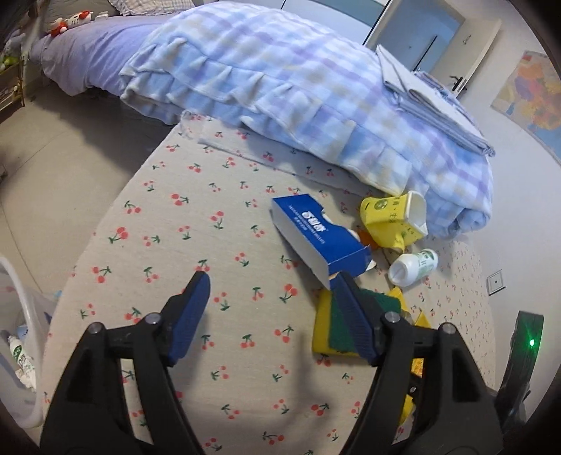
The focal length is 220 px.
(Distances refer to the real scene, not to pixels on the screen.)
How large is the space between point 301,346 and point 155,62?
1.296 ft

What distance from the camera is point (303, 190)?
25.5cm

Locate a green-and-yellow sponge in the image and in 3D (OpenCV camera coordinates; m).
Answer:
(336, 325), at (0.048, 0.078, 0.142)

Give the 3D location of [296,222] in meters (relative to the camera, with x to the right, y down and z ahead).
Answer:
(0.021, 0.002, 0.186)

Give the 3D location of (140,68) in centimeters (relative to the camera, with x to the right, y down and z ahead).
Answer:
(-21.2, -24.5, 23.3)

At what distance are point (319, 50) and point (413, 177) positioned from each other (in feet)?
0.698

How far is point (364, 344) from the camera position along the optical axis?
0.071 metres

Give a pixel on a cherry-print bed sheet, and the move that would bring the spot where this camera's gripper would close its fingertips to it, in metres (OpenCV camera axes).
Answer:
(196, 217), offset (-0.066, -0.037, 0.053)

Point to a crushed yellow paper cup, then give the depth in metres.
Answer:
[392, 217], 0.181 metres

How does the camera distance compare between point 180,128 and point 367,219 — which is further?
point 180,128

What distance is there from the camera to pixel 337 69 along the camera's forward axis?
21.7cm

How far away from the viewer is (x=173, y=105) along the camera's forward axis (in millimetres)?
314

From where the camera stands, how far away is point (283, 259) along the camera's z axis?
192 mm

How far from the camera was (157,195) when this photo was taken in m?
0.180

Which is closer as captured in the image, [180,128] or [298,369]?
[298,369]

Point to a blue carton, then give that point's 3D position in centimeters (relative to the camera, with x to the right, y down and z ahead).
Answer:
(319, 234), at (4.0, 1.2, 17.8)

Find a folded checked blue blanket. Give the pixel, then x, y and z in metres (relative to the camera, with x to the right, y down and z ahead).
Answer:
[280,81], at (0.011, -0.172, 0.225)

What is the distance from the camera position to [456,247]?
358 mm

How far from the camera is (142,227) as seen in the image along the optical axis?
0.158 m

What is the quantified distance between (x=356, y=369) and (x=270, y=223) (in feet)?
0.544

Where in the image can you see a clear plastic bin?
(17,336)

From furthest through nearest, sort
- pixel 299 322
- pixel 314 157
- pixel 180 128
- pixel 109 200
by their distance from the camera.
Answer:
pixel 109 200, pixel 314 157, pixel 180 128, pixel 299 322

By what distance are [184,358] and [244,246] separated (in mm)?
105
